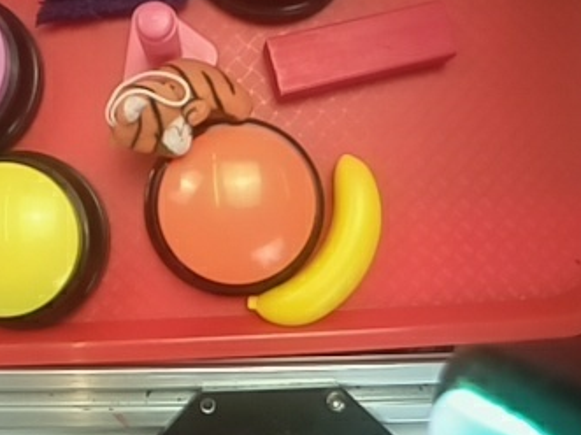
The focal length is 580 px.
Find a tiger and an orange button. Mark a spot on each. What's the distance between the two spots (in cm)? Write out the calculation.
Tiger: at (176, 104), depth ≈ 23.7 cm
Orange button: at (236, 206), depth ≈ 25.5 cm
Offset in the image plane ≈ 4.8 cm
Depth offset = 25.5 - 23.7 = 1.8 cm
Straight-line distance = √(offset in the image plane² + depth offset²) = √(4.8² + 1.8²) = 5.1 cm
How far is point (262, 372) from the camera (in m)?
0.27
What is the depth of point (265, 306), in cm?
27.3
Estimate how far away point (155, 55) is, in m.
0.26
